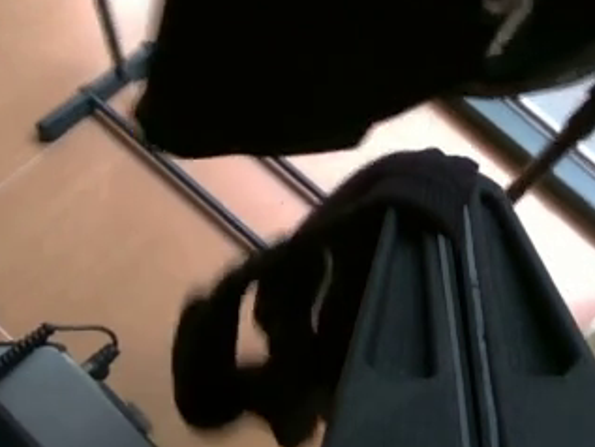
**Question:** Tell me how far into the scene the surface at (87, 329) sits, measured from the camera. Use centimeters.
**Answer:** 109.2cm

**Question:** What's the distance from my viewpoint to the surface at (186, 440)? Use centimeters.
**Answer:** 105.8cm

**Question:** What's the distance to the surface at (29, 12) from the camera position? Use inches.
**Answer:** 50.1in

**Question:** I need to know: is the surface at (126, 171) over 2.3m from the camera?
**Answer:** nope

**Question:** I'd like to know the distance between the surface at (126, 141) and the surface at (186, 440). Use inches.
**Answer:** 21.7in

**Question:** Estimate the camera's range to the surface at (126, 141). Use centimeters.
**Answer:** 120.8cm

